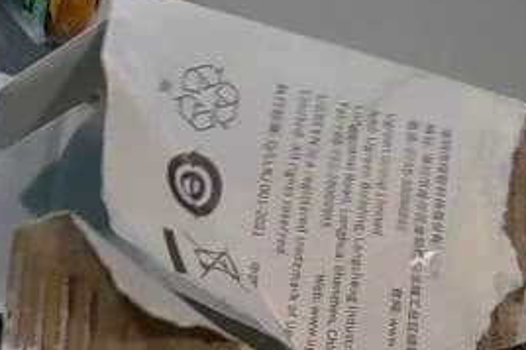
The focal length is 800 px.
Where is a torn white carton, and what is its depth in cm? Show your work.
Location: (336, 195)
Edges: (69, 46), (521, 299)
Span in the image = sqrt((521 - 69)^2 + (299 - 46)^2) = 518 px
True span: about 7.1 cm
Distance from the camera = focal length * true span / span in the image = 800 * 7.1 / 518 = 11.0 cm
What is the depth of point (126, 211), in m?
0.092
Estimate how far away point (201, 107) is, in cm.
10.1
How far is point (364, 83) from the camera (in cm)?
11.0
